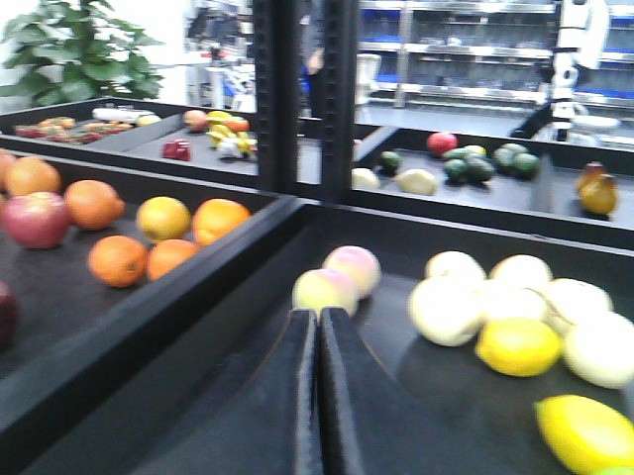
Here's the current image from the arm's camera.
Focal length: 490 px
[request] How far is the spot at pixel (241,428) from where the picture was taken? Roughly is fine.
[reply] 7 centimetres.
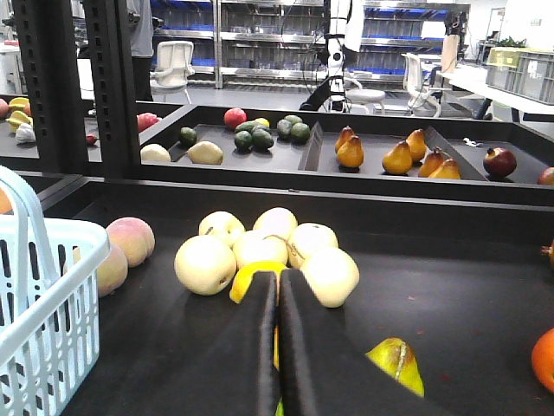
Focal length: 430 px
[request] How far is the spot at pixel (222,258) from where the picture was taken? Roughly is fine.
[reply] 58 centimetres.
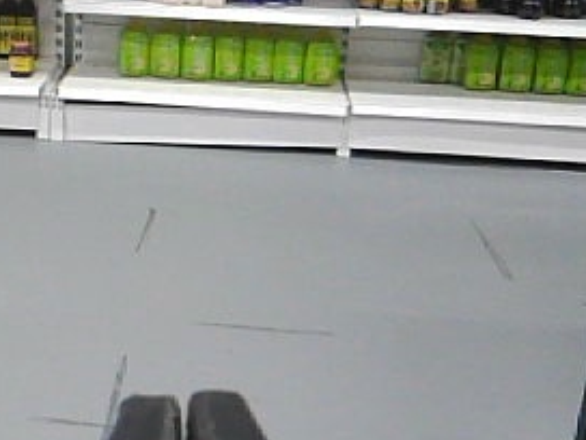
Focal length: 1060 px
[request] How far is the spot at pixel (218,78) from where the picture was taken? Roughly is fine.
[reply] 336 centimetres.
